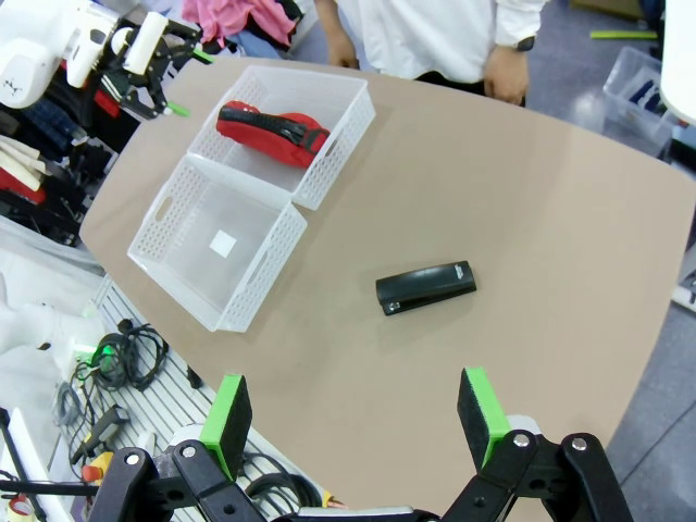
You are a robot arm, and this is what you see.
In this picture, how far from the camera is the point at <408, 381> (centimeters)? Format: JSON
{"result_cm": 46.2}
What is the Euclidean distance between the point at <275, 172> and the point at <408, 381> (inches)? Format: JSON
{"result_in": 16.1}
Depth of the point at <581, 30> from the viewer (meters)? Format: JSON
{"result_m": 1.514}
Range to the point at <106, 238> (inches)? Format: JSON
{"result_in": 32.5}
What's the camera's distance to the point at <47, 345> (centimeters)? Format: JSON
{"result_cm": 77.0}
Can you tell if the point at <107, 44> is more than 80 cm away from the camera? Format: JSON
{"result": false}
